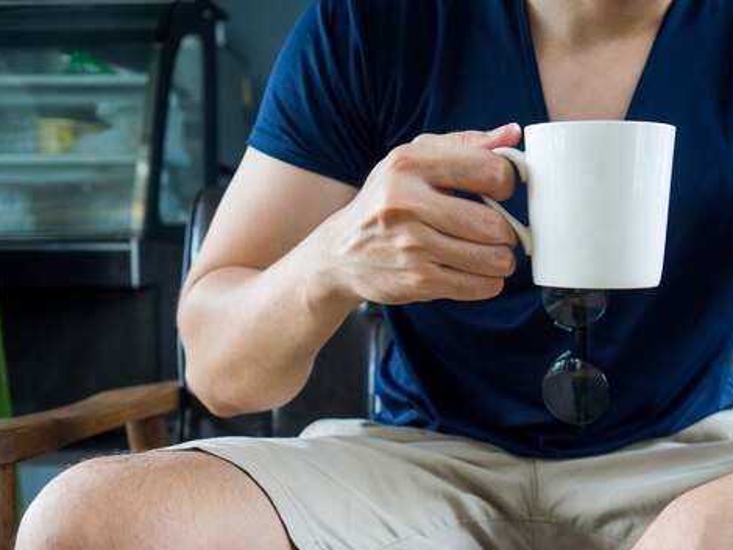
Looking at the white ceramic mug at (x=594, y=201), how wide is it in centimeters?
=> Close to 9.5 centimeters.
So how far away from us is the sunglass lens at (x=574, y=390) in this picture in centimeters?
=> Around 97.1 centimeters.
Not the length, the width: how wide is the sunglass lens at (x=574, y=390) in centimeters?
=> Maybe 4.8 centimeters.
